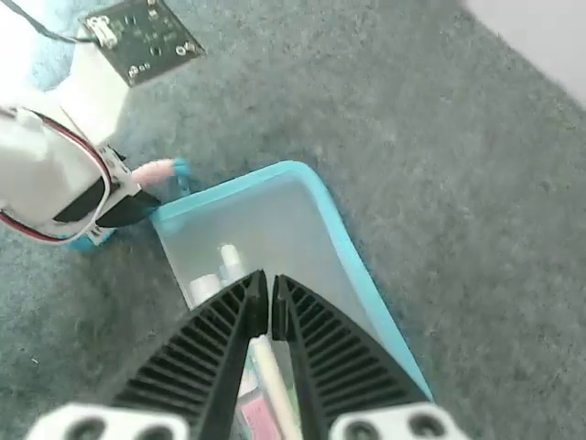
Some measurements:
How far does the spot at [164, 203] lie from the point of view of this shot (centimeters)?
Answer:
Roughly 30.4 centimeters.
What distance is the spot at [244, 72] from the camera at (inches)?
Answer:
Approximately 13.5 inches.
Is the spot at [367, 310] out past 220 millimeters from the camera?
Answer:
yes
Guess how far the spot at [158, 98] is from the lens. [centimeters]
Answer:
Maybe 32.4 centimeters.
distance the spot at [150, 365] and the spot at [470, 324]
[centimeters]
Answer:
Roughly 28.5 centimeters in a straight line.
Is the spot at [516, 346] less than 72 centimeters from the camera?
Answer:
yes
